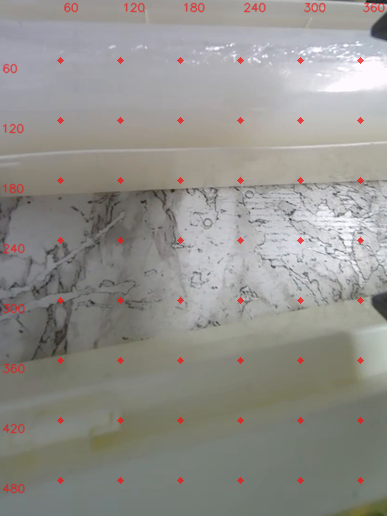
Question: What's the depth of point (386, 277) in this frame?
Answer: roughly 19.4 cm

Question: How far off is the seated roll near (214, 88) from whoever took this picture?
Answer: roughly 10.5 cm

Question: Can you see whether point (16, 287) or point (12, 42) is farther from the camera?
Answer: point (16, 287)

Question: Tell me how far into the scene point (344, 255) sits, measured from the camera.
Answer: roughly 19.2 cm

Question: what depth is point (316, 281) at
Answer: roughly 19.0 cm

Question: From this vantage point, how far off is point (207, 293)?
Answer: roughly 18.3 cm

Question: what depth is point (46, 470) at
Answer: roughly 9.6 cm

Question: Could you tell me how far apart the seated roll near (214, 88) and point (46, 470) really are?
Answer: roughly 12.0 cm

